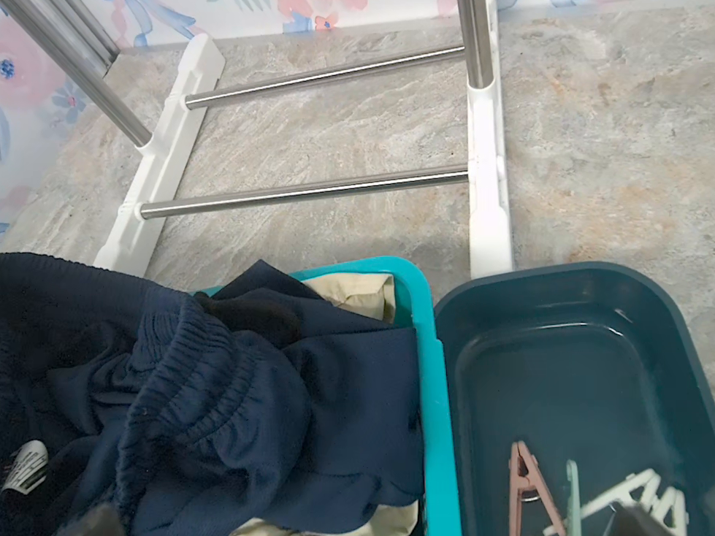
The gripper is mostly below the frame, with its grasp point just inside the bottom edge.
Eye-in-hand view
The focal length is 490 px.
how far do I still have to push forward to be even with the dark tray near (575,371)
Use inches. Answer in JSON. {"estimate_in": 9.0}
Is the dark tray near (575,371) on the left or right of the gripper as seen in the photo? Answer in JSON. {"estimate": "right"}
